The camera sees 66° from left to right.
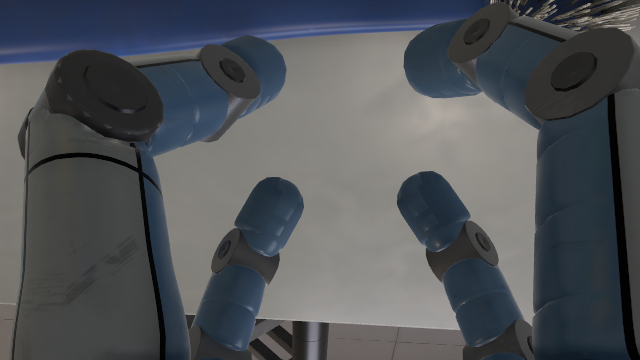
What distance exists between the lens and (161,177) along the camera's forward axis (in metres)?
0.239

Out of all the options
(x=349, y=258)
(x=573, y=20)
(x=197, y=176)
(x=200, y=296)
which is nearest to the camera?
(x=573, y=20)

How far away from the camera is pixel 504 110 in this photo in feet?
0.679

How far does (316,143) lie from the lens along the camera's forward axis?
0.222 meters

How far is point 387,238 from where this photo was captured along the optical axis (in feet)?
0.848

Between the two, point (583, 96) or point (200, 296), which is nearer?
point (583, 96)

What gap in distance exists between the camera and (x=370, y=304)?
29.4 centimetres

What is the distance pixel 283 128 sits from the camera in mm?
218

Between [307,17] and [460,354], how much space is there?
1778mm

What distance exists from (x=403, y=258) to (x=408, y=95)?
0.100m

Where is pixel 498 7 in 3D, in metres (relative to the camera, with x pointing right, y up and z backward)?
(0.032, 0.031, -0.089)

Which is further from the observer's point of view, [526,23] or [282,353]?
[282,353]

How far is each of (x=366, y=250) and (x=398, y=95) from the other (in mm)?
95

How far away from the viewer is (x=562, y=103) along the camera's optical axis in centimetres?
6.4

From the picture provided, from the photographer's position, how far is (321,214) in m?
0.250

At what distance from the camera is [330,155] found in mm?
226

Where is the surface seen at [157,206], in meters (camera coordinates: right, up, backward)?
(-0.020, -0.003, -0.061)

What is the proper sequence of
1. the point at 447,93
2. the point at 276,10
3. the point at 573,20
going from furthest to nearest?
the point at 276,10, the point at 573,20, the point at 447,93

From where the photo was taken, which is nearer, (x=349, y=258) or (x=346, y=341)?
(x=349, y=258)

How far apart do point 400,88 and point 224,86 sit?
0.128 meters

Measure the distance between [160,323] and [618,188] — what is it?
0.050m

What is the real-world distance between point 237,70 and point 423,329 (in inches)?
66.39

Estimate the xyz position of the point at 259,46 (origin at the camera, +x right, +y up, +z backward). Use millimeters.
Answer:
(-13, 28, -104)
